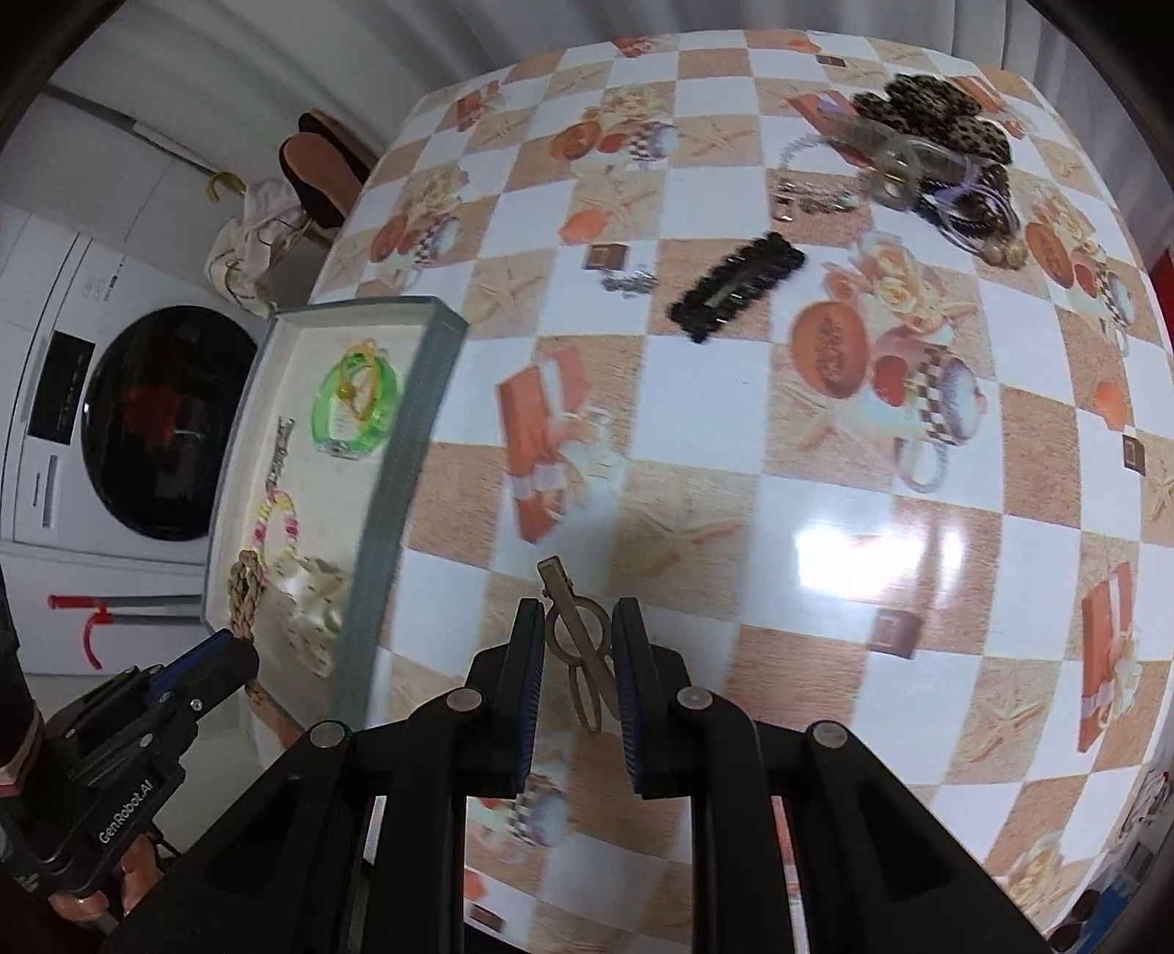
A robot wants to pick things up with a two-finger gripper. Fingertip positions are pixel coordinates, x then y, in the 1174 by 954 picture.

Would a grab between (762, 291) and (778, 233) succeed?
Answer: No

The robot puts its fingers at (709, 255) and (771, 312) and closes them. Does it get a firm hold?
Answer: Yes

